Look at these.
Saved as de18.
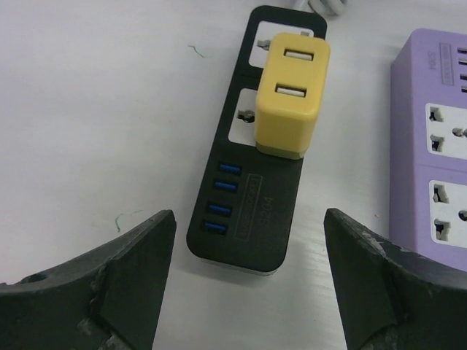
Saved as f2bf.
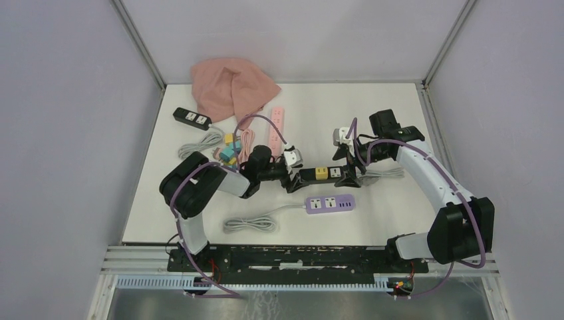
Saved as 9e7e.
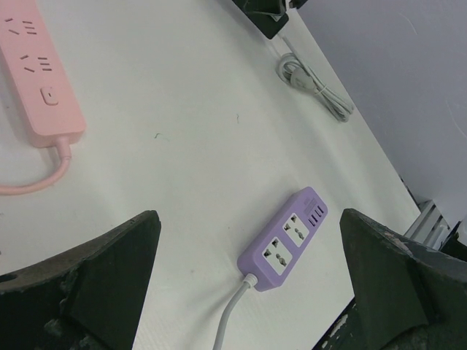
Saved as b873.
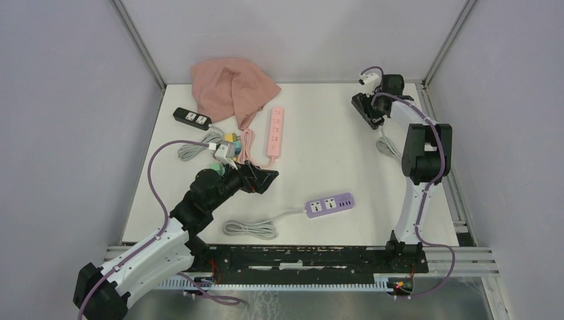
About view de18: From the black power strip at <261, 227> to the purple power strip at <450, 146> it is 11.5 cm.
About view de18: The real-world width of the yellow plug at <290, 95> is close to 2.6 cm.
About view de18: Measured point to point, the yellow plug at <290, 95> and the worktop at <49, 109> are 17.6 cm apart.
